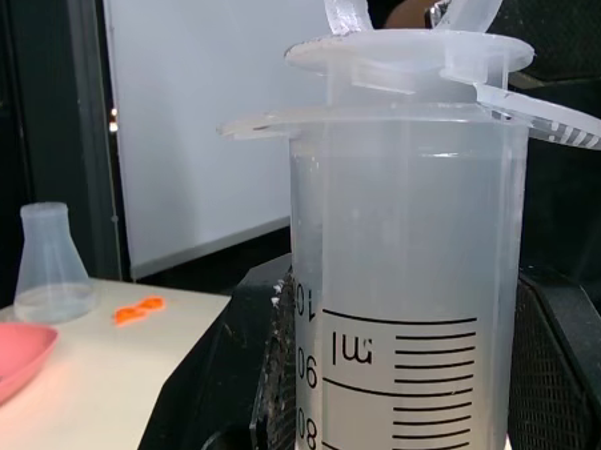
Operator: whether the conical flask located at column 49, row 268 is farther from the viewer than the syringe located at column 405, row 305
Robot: yes
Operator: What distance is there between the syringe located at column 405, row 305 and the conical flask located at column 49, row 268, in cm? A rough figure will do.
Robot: Around 66 cm, point to point.
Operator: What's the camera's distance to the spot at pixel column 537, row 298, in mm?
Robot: It's 76 mm away.
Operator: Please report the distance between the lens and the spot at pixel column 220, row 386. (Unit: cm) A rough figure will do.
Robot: 7 cm, roughly.
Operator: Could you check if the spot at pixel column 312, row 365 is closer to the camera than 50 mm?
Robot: no
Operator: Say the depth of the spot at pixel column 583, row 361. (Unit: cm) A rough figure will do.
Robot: The depth is 6 cm.
